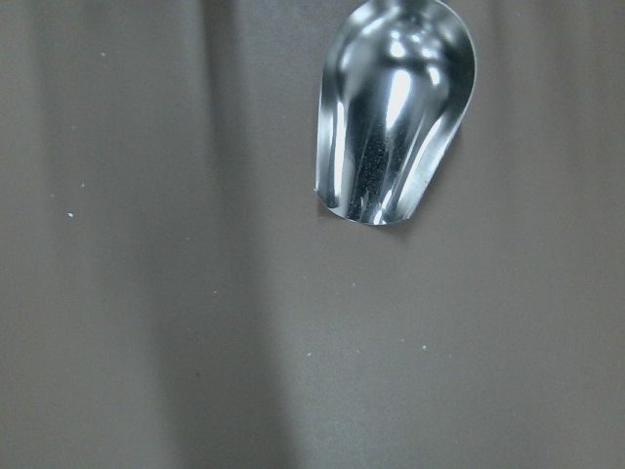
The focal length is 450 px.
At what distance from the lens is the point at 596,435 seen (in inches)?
12.96

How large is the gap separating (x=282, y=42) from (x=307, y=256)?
15.5 centimetres

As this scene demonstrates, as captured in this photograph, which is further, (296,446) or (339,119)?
(296,446)

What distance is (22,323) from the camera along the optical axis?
1.101 feet

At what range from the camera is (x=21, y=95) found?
12.99 inches

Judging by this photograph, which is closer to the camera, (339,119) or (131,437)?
(339,119)

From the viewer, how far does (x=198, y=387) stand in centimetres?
33.4

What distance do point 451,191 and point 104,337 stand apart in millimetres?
276

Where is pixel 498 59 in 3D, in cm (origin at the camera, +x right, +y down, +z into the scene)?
(13.2, -12.4, 32.2)

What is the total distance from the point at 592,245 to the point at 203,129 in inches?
11.54

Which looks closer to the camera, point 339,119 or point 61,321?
point 339,119

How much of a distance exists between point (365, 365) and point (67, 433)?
0.749 ft

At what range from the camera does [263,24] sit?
0.325 m

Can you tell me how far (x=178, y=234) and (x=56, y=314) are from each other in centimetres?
10.9

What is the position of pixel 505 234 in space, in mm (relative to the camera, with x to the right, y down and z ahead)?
(138, 1, 326)

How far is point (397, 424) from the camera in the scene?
0.332m

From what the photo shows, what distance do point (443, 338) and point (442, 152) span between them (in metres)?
0.133

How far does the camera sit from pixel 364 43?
30.4 cm

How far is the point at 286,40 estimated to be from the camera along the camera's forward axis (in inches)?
12.78

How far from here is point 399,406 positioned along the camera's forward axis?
1.087ft

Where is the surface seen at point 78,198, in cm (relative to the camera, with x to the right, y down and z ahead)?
(-17.3, -2.5, 33.2)
